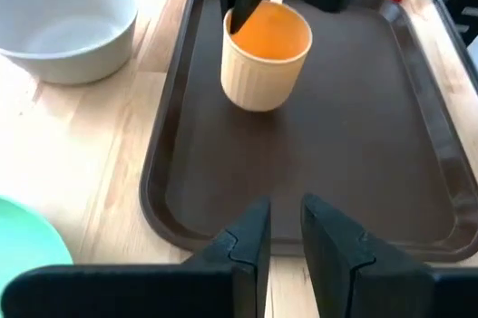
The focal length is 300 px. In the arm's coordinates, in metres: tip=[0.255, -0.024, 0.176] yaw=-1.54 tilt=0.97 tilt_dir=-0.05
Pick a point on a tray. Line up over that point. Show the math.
Tray: pixel (357, 145)
Going straight down, the gripper lands at: (251, 297)
Offset right in the image: about 0.125 m
Offset up in the image: about 0.169 m
Image right, in the arm's axes = (cos(yaw), sin(yaw)) = (cos(-1.54), sin(-1.54)) = (0.031, -1.000)
Image up, in the arm's axes = (-sin(yaw), cos(yaw)) = (1.000, 0.031)
Move = offset right * image right + offset up * image up = 0.125 * (0.031, -1.000) + 0.169 * (1.000, 0.031) = (0.173, -0.120) m
Target = tip + move = (0.255, -0.024) + (0.173, -0.120) = (0.428, -0.144) m
Distance to move = sqrt(0.173^2 + (-0.120)^2) = 0.211 m
Lined up to begin with (within 0.02 m)? 0.211 >= 0.02, so no
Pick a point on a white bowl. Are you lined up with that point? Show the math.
White bowl: pixel (62, 32)
Going straight down, the gripper lands at: (251, 297)
Offset right in the image: about -0.262 m
Offset up in the image: about 0.315 m
Image right, in the arm's axes = (cos(yaw), sin(yaw)) = (cos(-1.54), sin(-1.54)) = (0.031, -1.000)
Image up, in the arm's axes = (-sin(yaw), cos(yaw)) = (1.000, 0.031)
Move = offset right * image right + offset up * image up = -0.262 * (0.031, -1.000) + 0.315 * (1.000, 0.031) = (0.307, 0.272) m
Target = tip + move = (0.255, -0.024) + (0.307, 0.272) = (0.562, 0.248) m
Distance to move = sqrt(0.307^2 + 0.272^2) = 0.410 m
Lined up (within 0.02 m)? 0.410 >= 0.02, so no
